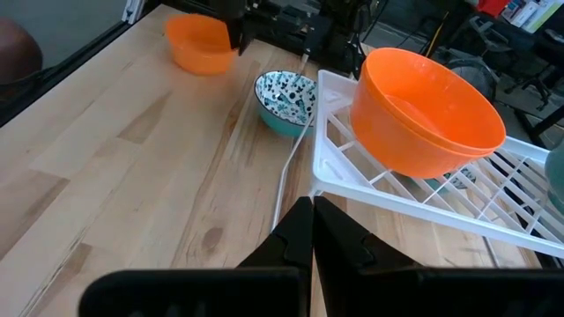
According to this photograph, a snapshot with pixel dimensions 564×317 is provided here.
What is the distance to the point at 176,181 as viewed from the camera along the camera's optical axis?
330 mm

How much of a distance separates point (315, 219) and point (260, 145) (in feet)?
1.08

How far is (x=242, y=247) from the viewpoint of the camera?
30.4cm

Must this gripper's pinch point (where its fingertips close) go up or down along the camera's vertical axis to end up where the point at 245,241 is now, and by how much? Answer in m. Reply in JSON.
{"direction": "down", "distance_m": 0.070}

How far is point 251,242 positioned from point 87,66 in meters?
0.34

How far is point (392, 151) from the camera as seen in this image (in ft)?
0.69

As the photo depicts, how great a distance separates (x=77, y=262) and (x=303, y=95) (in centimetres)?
35.7

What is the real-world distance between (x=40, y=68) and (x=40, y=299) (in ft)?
1.00

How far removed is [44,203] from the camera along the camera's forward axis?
270 mm

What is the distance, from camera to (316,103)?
25.1 cm

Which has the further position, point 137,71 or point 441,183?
point 137,71

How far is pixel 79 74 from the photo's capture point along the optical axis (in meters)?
0.39

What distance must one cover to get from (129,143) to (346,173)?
27.0 centimetres

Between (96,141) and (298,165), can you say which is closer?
(96,141)

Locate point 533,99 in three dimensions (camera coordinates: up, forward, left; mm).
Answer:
(727, 3402, -2968)

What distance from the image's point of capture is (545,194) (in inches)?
10.89

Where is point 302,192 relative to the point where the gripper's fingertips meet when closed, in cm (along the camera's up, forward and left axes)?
(-2.4, 26.8, -1.0)

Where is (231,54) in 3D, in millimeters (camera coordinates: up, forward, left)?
(173, 462, 91)

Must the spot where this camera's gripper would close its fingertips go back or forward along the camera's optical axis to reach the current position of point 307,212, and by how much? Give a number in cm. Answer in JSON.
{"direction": "back", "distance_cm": 2.2}

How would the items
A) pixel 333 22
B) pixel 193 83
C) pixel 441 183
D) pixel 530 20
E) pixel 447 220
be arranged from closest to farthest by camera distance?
pixel 447 220
pixel 441 183
pixel 193 83
pixel 333 22
pixel 530 20

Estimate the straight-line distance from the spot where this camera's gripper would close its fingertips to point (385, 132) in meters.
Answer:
0.12

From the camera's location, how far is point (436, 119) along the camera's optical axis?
0.26 meters

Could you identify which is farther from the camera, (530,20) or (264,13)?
(530,20)

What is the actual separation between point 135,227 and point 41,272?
76 mm

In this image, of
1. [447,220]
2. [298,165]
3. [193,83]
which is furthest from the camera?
[193,83]

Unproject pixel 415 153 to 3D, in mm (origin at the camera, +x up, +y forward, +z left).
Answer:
(5, 199, -90)

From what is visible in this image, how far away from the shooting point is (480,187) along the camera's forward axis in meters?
0.27
